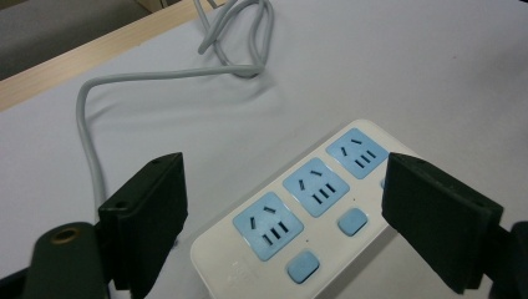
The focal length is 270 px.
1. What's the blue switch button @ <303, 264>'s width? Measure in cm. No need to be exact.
About 2 cm.
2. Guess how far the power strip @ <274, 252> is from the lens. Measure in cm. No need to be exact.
About 16 cm.
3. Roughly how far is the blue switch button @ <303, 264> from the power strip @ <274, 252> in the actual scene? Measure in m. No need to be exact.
About 0.02 m.
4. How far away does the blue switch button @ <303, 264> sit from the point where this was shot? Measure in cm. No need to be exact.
About 16 cm.
